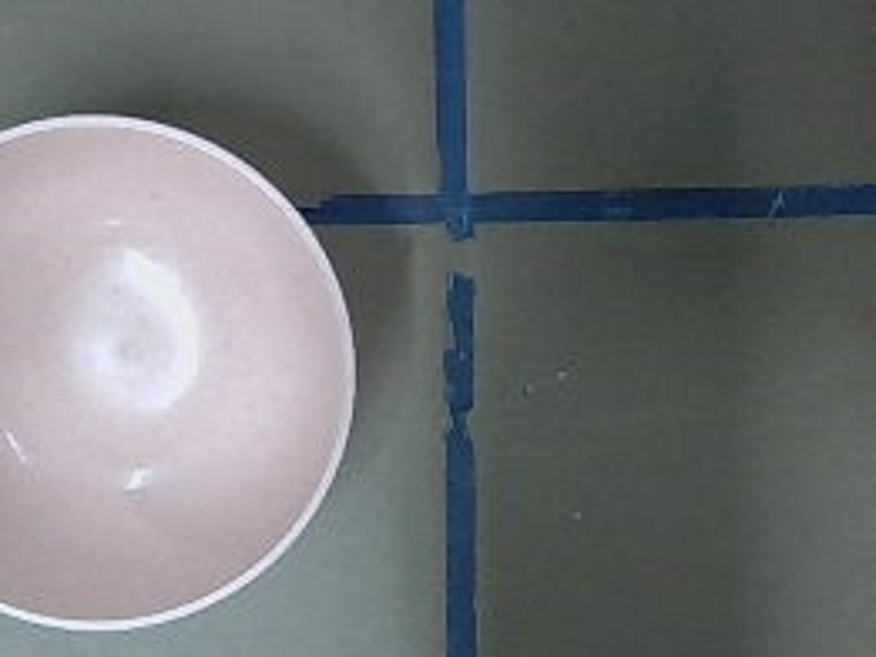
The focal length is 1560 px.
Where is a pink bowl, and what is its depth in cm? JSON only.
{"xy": [99, 370], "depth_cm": 50.7}
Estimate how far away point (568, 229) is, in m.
0.509
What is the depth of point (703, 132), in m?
0.506
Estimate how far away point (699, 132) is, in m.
0.506
